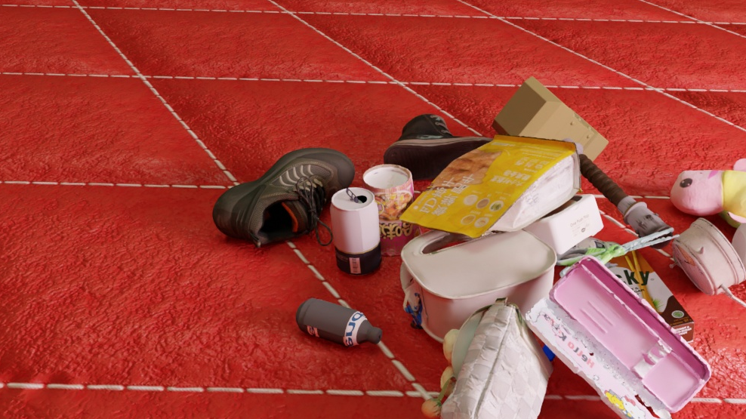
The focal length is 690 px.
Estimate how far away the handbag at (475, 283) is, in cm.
91.6
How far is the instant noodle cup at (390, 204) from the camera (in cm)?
102.2
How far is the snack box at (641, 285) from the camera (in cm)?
90.4
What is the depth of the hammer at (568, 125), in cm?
106.2
